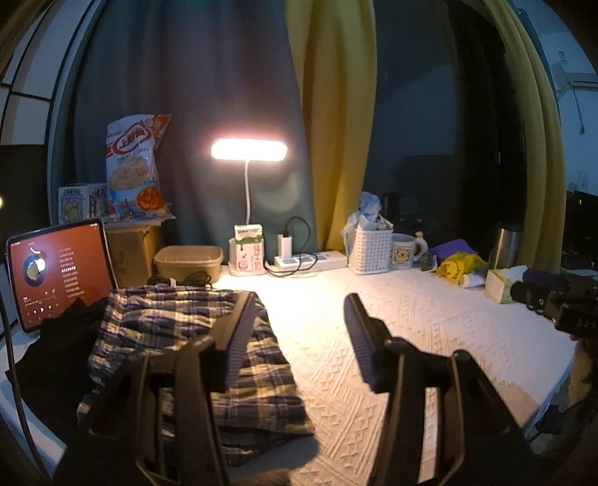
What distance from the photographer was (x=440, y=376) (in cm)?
6.1

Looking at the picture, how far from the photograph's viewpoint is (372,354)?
73 millimetres

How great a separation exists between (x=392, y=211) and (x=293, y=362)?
915mm

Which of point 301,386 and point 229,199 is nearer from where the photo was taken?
point 301,386

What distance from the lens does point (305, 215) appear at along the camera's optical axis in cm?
57.7

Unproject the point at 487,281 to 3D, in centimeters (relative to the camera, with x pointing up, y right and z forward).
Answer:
(-9.7, 47.2, 41.4)

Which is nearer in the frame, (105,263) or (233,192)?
(105,263)

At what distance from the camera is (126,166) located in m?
0.419

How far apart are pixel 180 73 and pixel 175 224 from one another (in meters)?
0.416

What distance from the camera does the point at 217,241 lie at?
1.904ft

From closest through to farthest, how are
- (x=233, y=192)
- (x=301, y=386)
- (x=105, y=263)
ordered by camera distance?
1. (x=301, y=386)
2. (x=105, y=263)
3. (x=233, y=192)

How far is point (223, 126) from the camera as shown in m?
0.463

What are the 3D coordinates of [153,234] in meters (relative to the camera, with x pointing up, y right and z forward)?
(0.017, -0.328, 0.451)

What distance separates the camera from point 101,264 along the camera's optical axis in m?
0.315

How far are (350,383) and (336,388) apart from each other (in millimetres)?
20

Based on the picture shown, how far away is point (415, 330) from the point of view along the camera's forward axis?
0.330m

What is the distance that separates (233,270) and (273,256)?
0.122 meters

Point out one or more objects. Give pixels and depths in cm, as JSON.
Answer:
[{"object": "table", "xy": [436, 330], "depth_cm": 31.9}]
